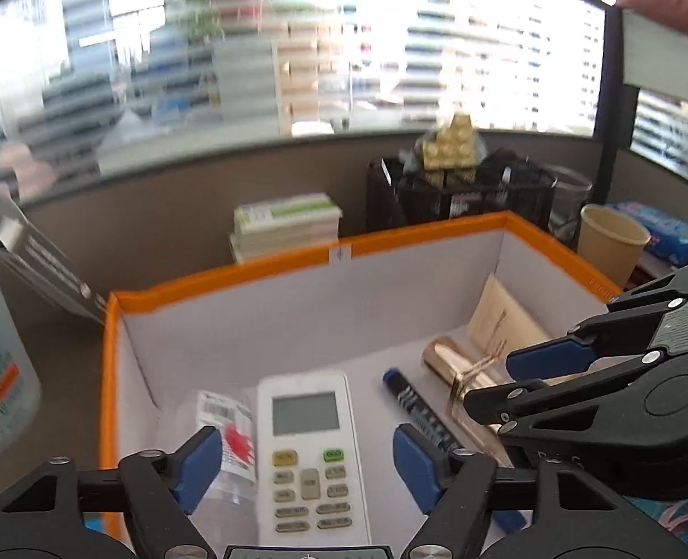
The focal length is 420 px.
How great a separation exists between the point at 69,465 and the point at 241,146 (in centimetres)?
34.2

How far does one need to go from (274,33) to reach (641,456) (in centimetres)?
39.2

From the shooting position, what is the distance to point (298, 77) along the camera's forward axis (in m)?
0.362

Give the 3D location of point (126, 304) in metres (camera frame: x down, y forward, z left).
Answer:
(0.012, 0.216, 0.125)

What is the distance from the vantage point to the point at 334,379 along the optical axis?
24.2 centimetres

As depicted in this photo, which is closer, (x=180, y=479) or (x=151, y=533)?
(x=151, y=533)

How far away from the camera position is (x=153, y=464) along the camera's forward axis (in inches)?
3.40

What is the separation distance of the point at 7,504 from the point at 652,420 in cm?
15.0

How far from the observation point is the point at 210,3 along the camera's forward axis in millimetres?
294

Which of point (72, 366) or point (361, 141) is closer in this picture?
point (72, 366)

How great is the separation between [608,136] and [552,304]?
0.427 meters

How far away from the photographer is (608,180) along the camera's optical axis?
548 mm

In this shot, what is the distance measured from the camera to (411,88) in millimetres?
406

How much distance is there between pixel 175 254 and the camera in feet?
1.284

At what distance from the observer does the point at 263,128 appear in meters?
0.376

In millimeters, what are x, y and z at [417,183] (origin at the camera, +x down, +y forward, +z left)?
(-91, 381, -69)

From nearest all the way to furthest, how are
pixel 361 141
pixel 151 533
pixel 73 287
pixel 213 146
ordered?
pixel 151 533 < pixel 73 287 < pixel 213 146 < pixel 361 141

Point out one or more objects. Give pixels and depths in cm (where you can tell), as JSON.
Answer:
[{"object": "white remote", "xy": [309, 449], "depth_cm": 20.6}, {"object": "shiny gold bottle", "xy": [449, 360], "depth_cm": 27.3}, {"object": "blue-black marker", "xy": [414, 404], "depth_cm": 26.7}, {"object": "orange-rimmed white box", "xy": [219, 281], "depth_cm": 23.5}, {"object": "clear labelled bottle", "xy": [226, 439]}]
